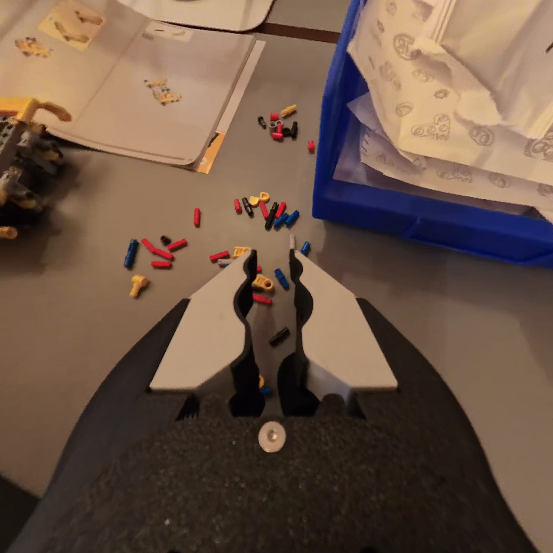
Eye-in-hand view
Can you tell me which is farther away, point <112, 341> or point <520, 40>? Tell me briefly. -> Point <112, 341>, by depth.
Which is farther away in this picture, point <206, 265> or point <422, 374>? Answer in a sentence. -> My answer is point <206, 265>.
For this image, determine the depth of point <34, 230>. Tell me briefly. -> 19.9 centimetres or so.
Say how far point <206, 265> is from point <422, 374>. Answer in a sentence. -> It's about 15.8 centimetres.
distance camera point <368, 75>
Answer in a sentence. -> It's about 11.4 centimetres away.
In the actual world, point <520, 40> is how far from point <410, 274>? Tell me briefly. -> Just about 12.5 centimetres.
